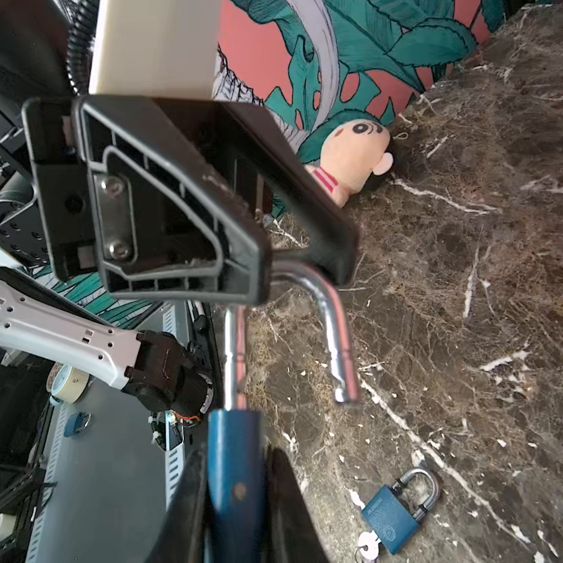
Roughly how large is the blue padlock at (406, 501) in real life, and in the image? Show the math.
Real span ≈ 7.2 cm
Edges: (376, 533), (433, 474)
Apparent span = √((433 − 376)² + (533 − 474)²) = 82 px
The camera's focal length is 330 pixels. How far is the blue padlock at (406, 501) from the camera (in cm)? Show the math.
Distance from the camera = focal length × real span / apparent span = 330 × 7.2 / 82 = 29.0 cm
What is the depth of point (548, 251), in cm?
33.6
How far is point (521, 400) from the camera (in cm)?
29.1
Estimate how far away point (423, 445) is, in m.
0.32
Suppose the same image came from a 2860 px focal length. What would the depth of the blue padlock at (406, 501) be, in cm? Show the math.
Distance from the camera = focal length × real span / apparent span = 2860 × 7.2 / 82 = 251.1 cm
